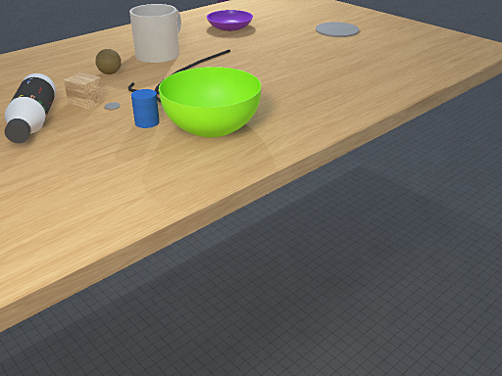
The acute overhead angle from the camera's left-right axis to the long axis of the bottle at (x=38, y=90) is 83 degrees.
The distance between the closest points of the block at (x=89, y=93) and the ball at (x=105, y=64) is 0.07 m.
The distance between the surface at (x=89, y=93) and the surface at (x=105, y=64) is 0.12 m.
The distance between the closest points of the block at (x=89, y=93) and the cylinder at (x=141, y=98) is 0.09 m.
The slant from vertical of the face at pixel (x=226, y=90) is 27 degrees.
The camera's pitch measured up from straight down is 57 degrees.
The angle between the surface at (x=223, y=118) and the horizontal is 78 degrees.
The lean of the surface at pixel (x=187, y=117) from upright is 10 degrees.
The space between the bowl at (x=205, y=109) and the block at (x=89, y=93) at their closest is 0.12 m.
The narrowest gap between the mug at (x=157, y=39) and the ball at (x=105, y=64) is 0.05 m.
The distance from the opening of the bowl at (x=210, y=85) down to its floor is 0.06 m.
